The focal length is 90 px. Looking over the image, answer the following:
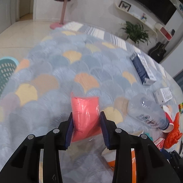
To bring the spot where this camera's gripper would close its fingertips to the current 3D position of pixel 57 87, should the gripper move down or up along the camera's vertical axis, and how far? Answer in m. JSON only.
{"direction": "up", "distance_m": 0.046}

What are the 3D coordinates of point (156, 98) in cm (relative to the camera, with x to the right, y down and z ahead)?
(23.6, 2.3, 25.0)

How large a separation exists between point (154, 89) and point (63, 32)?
406 millimetres

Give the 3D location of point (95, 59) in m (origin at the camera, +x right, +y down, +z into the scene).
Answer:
(0.011, -0.090, 0.228)

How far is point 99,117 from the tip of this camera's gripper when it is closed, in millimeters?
26

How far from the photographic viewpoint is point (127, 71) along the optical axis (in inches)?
10.06

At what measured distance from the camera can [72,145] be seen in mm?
118

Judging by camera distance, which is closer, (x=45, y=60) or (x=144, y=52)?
(x=45, y=60)

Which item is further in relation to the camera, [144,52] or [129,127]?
[144,52]

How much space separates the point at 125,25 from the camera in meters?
1.081

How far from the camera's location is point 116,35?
1.326 m

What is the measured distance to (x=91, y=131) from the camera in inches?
3.99

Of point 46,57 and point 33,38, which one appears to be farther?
point 33,38

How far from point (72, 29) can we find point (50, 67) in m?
0.251

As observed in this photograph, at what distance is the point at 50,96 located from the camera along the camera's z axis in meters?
0.144

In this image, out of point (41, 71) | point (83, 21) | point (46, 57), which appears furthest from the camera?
point (83, 21)

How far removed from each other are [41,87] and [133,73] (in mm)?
268

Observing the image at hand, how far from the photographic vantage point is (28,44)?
0.687m

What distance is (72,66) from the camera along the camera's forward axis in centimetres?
19.1

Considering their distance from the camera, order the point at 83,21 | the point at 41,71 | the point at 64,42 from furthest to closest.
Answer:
1. the point at 83,21
2. the point at 64,42
3. the point at 41,71

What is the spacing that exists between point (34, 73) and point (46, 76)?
0.032 m

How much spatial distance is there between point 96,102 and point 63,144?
0.069 metres

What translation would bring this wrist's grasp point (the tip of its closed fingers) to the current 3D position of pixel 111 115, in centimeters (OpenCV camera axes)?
(4.7, 1.1, 3.8)

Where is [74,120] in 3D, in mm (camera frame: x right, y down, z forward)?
(-21, 36, 102)

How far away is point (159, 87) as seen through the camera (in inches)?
11.85

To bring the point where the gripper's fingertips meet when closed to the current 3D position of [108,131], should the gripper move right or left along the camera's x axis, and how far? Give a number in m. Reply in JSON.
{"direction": "right", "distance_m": 0.022}

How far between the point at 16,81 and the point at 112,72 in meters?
0.234
